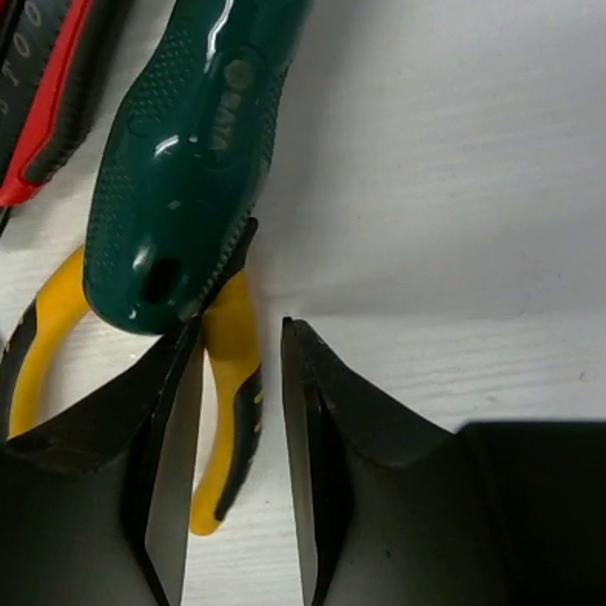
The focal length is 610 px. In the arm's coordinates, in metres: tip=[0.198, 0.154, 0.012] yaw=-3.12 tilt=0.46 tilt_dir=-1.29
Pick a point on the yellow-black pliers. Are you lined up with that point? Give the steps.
Yellow-black pliers: at (233, 397)
Where the gripper would land: (241, 332)
Gap right in the picture ~ -0.002 m
Gap up in the picture ~ -0.019 m
Picture right, in the arm's axes = (cos(yaw), sin(yaw)) = (cos(-3.12), sin(-3.12)) = (-1.000, -0.022)
Picture up, in the arm's axes = (-sin(yaw), cos(yaw)) = (0.022, -1.000)
Move = gap right * picture right + gap up * picture up = -0.002 * (-1.000, -0.022) + (-0.019) * (0.022, -1.000) = (0.002, 0.019) m
Goal = tip + move = (0.198, 0.154) + (0.002, 0.019) = (0.200, 0.173) m
Distance to move = sqrt(0.002**2 + 0.019**2) = 0.019 m
Lined up (within 0.02 m)? 0.019 < 0.02, so yes
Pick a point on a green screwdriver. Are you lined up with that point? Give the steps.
Green screwdriver: at (201, 142)
Where the gripper would land: (241, 332)
Gap right in the picture ~ -0.004 m
Gap up in the picture ~ 0.051 m
Picture right, in the arm's axes = (cos(yaw), sin(yaw)) = (cos(-3.12), sin(-3.12)) = (-1.000, -0.022)
Picture up, in the arm's axes = (-sin(yaw), cos(yaw)) = (0.022, -1.000)
Move = gap right * picture right + gap up * picture up = -0.004 * (-1.000, -0.022) + 0.051 * (0.022, -1.000) = (0.005, -0.051) m
Goal = tip + move = (0.198, 0.154) + (0.005, -0.051) = (0.203, 0.103) m
Distance to move = sqrt(0.005**2 + (-0.051)**2) = 0.051 m
Lined up (within 0.02 m)? 0.051 >= 0.02, so no
